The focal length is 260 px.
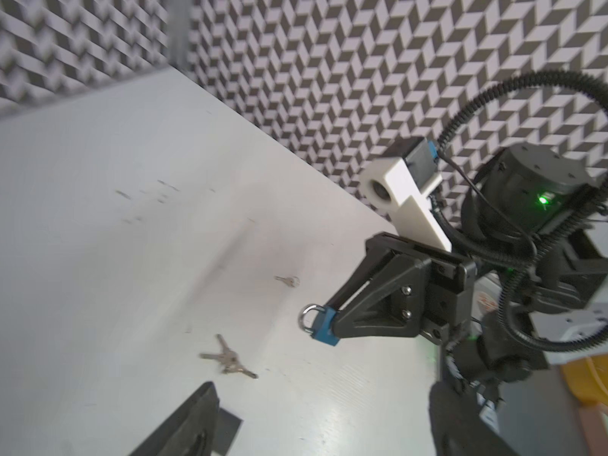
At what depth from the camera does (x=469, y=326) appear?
0.180m

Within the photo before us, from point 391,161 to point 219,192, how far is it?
12.64 inches

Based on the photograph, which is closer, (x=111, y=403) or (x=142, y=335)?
(x=111, y=403)

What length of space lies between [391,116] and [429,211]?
41.3cm

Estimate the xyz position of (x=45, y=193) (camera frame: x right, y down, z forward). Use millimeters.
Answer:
(-296, -34, 320)

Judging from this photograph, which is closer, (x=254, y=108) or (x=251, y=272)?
(x=251, y=272)

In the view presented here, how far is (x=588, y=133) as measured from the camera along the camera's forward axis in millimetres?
435

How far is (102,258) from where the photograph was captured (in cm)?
30.1

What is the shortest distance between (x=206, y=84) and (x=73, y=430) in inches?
24.93

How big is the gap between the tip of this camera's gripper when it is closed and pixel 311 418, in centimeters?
25.0

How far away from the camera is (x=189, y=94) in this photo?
0.544 metres

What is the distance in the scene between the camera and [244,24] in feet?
1.774

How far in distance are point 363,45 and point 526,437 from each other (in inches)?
28.14

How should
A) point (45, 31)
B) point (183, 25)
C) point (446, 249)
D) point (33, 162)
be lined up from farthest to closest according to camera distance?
point (183, 25)
point (45, 31)
point (33, 162)
point (446, 249)

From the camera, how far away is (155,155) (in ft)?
1.376

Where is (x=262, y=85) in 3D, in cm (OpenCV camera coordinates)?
(-8.5, -28.9, 59.6)

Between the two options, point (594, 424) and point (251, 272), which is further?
point (594, 424)

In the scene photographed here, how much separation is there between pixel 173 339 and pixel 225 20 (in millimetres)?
563

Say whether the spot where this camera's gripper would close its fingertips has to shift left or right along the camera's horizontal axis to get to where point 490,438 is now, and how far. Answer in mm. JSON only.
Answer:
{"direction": "right", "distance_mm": 43}

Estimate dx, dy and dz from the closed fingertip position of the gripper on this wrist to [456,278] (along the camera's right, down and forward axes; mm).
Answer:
(105, -25, 86)

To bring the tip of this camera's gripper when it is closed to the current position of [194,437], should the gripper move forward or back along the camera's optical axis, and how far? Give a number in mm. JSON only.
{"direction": "back", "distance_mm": 20}

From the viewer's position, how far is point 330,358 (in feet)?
1.111

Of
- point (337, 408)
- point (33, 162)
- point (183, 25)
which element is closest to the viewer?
point (337, 408)

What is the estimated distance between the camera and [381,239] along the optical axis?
22.8cm

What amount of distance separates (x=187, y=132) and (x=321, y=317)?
1.401ft

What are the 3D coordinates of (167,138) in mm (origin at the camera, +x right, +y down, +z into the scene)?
(-222, -134, 450)

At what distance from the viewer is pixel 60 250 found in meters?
0.291
